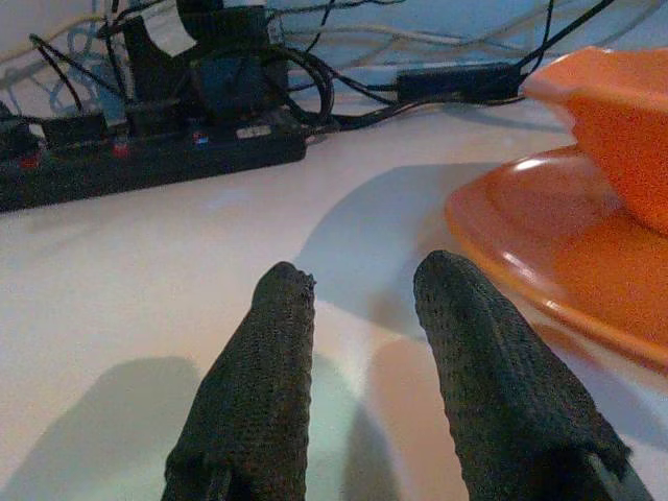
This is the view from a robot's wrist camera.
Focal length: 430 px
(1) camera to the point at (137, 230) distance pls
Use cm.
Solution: 23cm.
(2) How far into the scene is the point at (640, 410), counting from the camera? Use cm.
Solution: 11cm.
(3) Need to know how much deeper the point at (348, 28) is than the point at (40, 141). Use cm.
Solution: 21cm.
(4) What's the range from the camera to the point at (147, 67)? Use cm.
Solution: 46cm.
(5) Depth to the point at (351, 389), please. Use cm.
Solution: 12cm.
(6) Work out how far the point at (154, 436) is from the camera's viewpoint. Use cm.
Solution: 11cm.
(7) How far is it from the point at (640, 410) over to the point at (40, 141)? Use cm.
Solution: 37cm.
